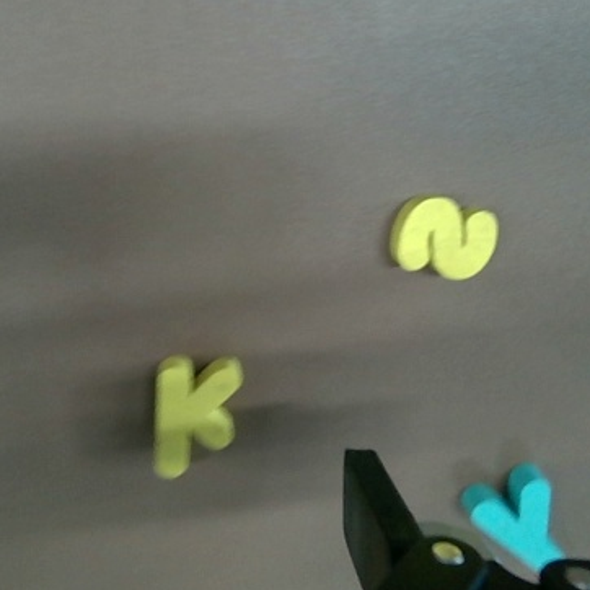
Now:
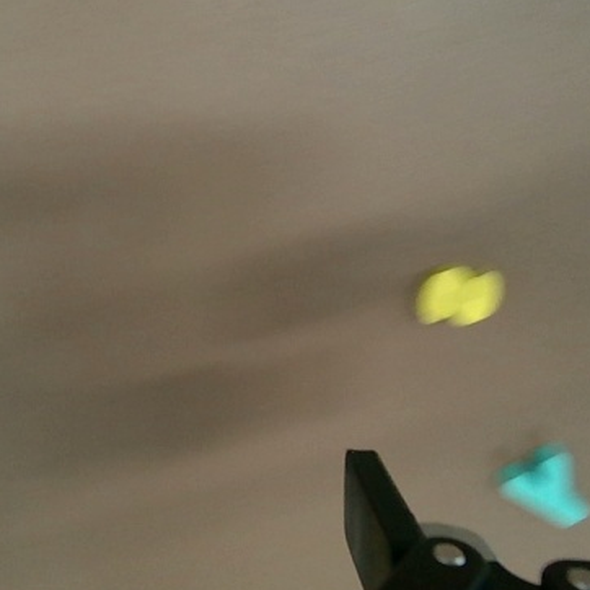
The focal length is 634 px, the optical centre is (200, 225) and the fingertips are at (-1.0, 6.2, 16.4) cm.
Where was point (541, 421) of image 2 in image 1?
[521, 432]
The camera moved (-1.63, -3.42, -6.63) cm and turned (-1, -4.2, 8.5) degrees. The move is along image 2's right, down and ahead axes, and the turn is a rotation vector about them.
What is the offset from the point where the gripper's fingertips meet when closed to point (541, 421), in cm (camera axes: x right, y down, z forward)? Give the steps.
Same point in image 1: (521, 432)
Lens distortion: small
Without the rotation = (521, 432) rotated by (1, 4.2, -8.5) degrees = (608, 373)
Disparity in x = 608 − 541 = 67 px
Pixels from centre = 608 − 200 = 408 px
Depth = (focal length × move right − pixels from centre × move ahead) ÷ disparity = (634 × (-1.63) − 408 × (-6.63)) ÷ 67 = (-1033.42 − (-2705.04)) ÷ 67 = 1671.62 ÷ 67 = 24.9 cm
Right of the camera ≈ 13.6 cm
Down from the camera ≈ 7.7 cm
Offset = (right, down, depth) − fingertips = (13.6, 7.7, 24.9) − (-1.0, 6.2, 16.4) = (14.6, 1.5, 8.5) cm
If I closed now, would that point be between the fingertips? no
